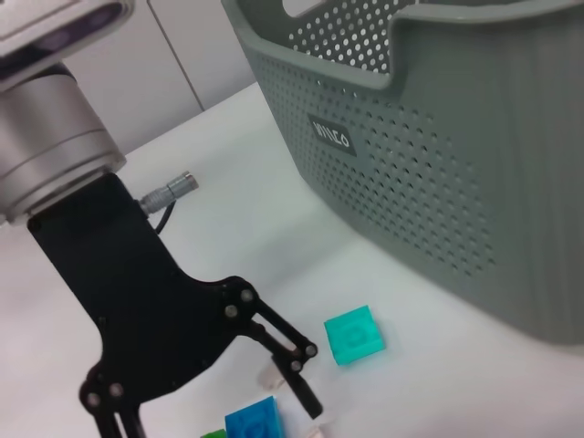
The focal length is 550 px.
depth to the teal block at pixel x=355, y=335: 344 millimeters
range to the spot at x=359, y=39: 527 millimeters
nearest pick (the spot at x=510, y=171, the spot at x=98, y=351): the spot at x=510, y=171
